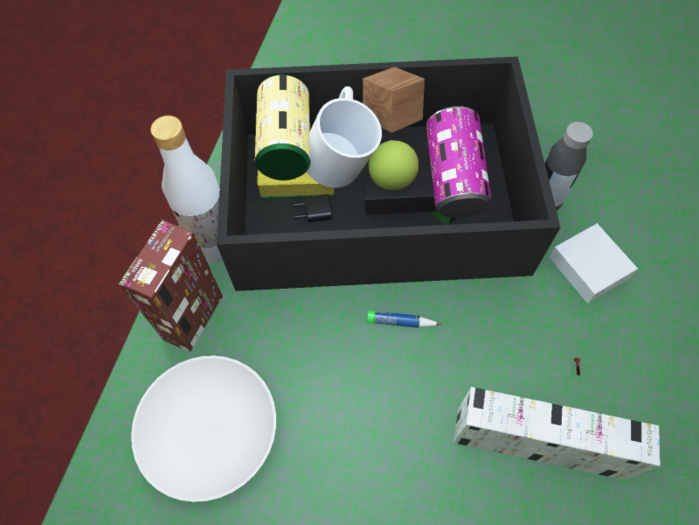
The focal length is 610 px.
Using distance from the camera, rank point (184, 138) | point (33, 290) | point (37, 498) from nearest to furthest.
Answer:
point (184, 138)
point (37, 498)
point (33, 290)

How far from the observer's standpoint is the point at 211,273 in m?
0.71

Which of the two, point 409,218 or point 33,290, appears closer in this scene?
point 409,218

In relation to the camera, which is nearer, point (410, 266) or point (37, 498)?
point (410, 266)

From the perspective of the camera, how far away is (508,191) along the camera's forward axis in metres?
0.83

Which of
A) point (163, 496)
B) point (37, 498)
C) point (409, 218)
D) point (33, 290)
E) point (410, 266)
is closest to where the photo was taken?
point (163, 496)

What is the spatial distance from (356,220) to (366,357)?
0.629 ft

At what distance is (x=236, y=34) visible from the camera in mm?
1998

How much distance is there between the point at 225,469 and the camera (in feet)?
2.19

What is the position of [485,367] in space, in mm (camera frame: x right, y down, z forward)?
(162, 125, 725)

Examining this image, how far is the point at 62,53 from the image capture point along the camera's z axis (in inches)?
77.30

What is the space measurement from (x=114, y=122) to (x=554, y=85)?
1.36 meters

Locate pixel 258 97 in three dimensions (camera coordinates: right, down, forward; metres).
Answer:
(-0.115, -0.207, 0.768)

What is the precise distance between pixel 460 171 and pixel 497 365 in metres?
0.23

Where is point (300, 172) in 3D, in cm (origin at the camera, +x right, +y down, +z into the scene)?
(-6.0, -10.9, 74.1)

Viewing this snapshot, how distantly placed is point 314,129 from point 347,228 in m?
0.16

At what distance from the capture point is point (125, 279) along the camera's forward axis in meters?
0.60

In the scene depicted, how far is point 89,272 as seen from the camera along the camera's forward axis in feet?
5.23

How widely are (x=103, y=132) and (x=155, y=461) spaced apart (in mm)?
1398

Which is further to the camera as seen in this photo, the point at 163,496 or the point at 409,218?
the point at 409,218

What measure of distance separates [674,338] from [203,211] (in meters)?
0.58

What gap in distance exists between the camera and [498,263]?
2.448 feet

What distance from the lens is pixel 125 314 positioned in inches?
60.58
